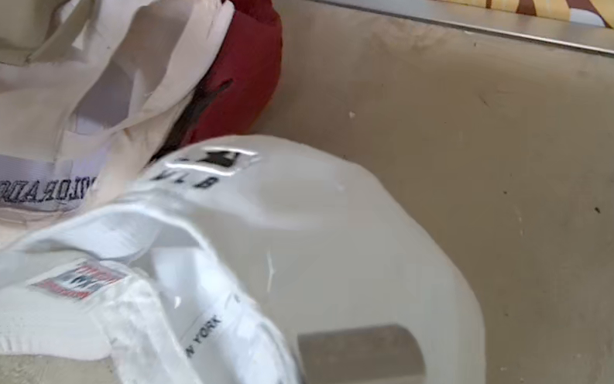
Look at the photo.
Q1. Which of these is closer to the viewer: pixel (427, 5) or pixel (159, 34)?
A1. pixel (159, 34)

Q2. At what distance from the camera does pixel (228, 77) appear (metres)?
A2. ~0.305 metres

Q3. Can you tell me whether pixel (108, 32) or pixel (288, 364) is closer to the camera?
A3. pixel (288, 364)

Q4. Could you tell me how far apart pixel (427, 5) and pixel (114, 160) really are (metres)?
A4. ~0.288 metres

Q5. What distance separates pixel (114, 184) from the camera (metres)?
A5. ~0.322 metres

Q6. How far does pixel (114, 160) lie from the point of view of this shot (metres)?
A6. ~0.319 metres

